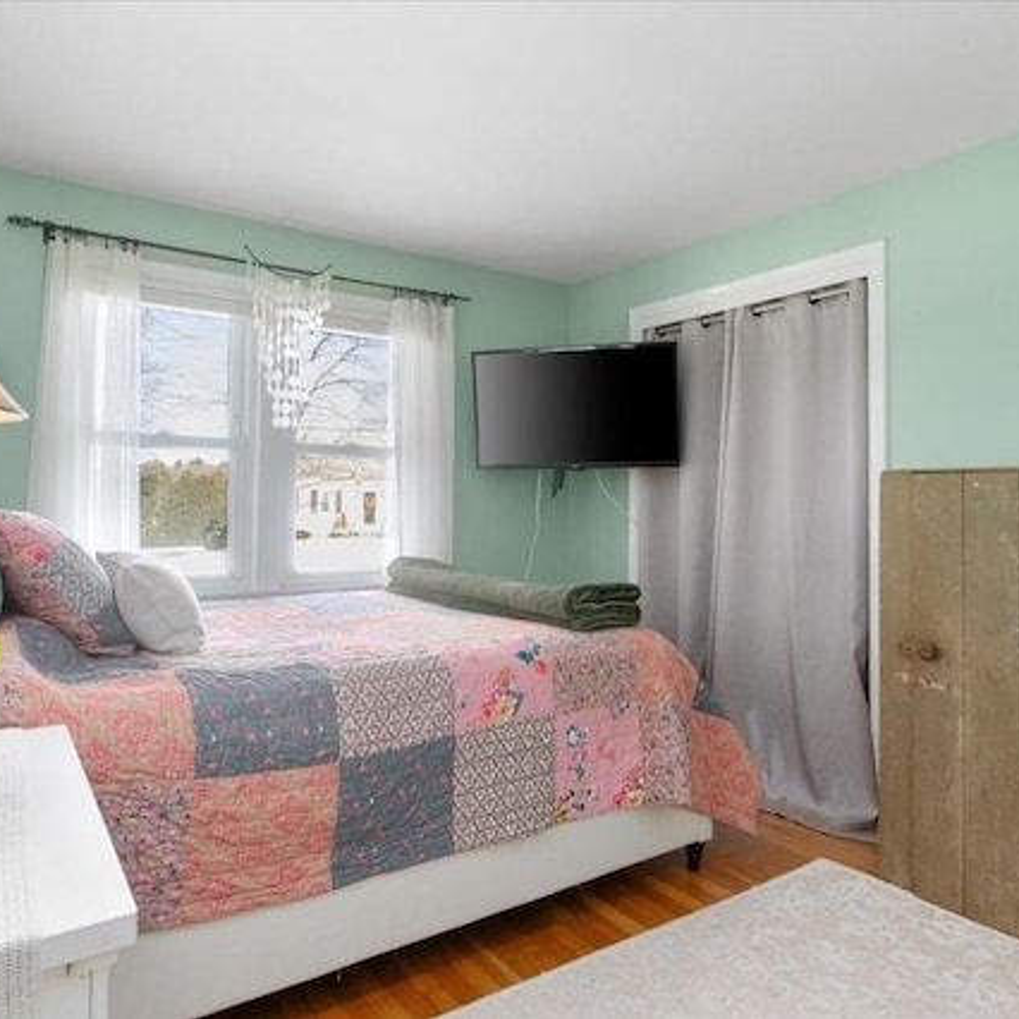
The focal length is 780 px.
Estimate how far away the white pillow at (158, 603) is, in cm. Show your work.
Opposite edges: (98, 553), (200, 650)
Real size ~ 34.9 cm
Apparent size = sqrt((200 - 98)**2 + (650 - 553)**2) = 141 px
Distance = focal length * real size / apparent size = 780 * 34.9 / 141 = 193.1 cm
